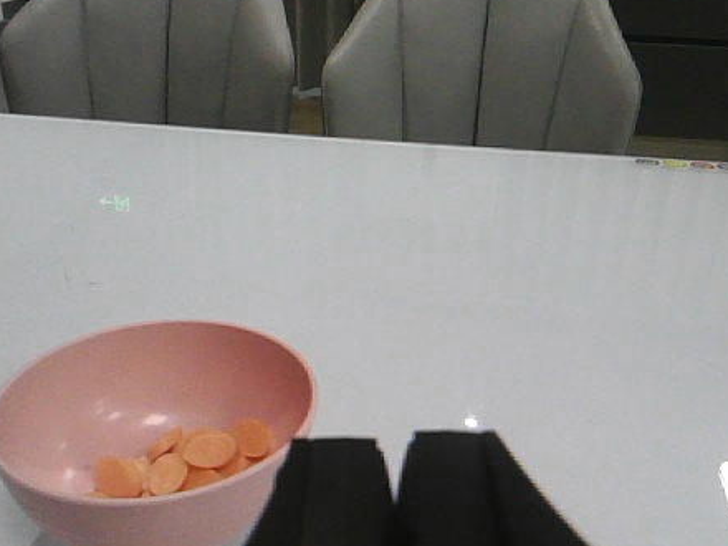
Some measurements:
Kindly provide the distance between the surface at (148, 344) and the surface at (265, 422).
About 0.07 metres.
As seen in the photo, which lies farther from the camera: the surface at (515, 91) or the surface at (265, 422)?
The surface at (515, 91).
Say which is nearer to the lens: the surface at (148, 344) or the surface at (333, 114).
The surface at (148, 344).
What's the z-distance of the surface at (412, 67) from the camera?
About 1.24 metres.
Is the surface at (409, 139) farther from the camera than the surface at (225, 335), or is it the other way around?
The surface at (409, 139).
